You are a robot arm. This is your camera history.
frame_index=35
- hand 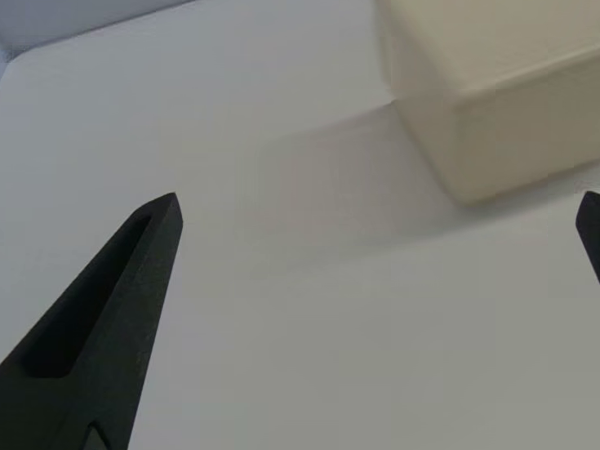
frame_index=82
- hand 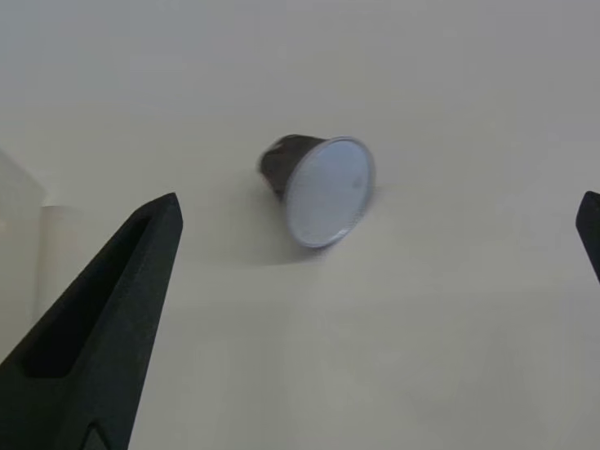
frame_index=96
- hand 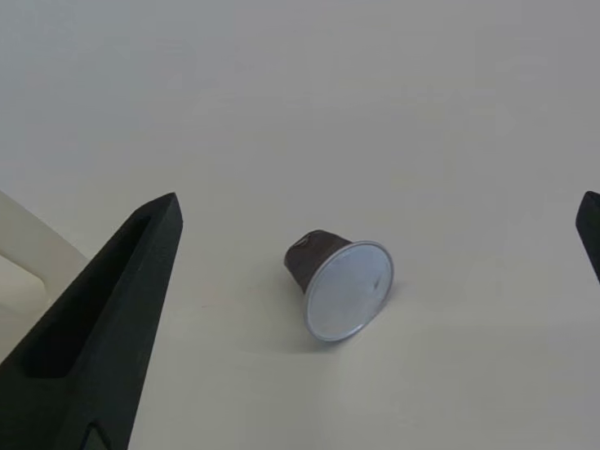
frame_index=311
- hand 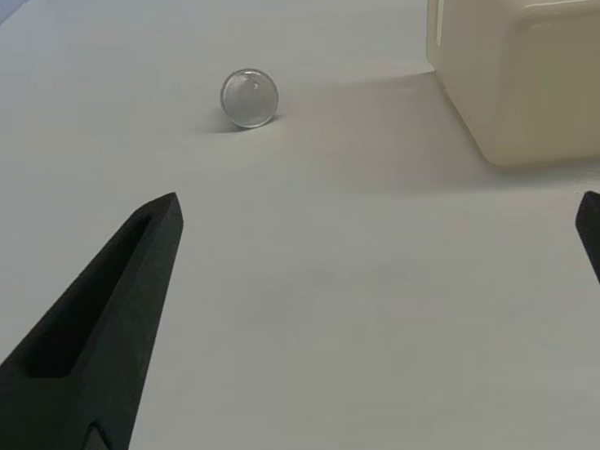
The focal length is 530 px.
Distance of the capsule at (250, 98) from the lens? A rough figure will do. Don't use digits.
thirty-four centimetres
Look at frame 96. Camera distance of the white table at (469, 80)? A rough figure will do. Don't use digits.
twenty-four centimetres
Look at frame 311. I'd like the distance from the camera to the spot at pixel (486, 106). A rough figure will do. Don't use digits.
twenty-seven centimetres
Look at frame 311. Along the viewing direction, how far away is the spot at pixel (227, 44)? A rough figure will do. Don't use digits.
forty-five centimetres
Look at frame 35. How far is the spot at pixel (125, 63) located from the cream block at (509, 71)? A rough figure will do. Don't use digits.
forty-three centimetres
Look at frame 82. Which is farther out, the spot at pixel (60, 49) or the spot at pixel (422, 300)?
the spot at pixel (60, 49)
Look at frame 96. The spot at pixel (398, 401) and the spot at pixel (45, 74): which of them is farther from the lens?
the spot at pixel (45, 74)
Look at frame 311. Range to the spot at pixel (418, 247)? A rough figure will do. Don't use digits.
twenty-five centimetres
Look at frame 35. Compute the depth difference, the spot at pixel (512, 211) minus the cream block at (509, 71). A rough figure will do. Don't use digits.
six centimetres
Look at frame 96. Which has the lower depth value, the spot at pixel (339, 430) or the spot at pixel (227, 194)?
the spot at pixel (339, 430)
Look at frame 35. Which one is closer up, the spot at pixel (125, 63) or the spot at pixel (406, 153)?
the spot at pixel (406, 153)
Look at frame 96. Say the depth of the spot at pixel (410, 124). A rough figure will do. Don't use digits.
twenty-three centimetres
